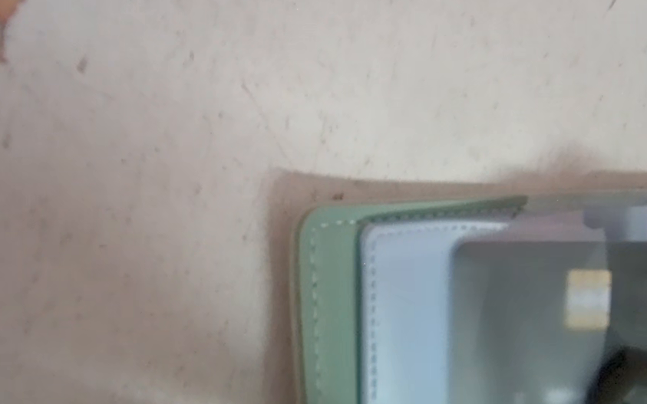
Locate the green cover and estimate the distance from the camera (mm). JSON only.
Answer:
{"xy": [327, 349], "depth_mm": 95}

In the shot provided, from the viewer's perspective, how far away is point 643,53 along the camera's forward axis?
5.16 inches

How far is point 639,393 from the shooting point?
0.341 feet

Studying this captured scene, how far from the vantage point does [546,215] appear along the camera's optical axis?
0.11 meters

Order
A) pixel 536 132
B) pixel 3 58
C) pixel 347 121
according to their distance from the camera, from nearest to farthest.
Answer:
pixel 3 58, pixel 347 121, pixel 536 132

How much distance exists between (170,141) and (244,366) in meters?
0.04

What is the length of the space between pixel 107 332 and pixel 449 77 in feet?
0.25

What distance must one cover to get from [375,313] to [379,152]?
29 millimetres

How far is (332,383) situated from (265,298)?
0.84 inches

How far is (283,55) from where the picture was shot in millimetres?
90

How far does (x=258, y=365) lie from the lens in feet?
0.30

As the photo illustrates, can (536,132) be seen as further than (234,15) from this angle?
Yes

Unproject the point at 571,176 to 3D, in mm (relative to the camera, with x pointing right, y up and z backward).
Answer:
(59, 5, -120)

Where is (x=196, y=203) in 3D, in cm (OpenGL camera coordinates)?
(-2.0, -0.1, -8.5)

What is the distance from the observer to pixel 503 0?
110 mm

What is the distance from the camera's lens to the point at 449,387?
10.6cm

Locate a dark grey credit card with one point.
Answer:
(523,349)

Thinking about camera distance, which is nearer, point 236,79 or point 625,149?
point 236,79

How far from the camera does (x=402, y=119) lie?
10.0cm
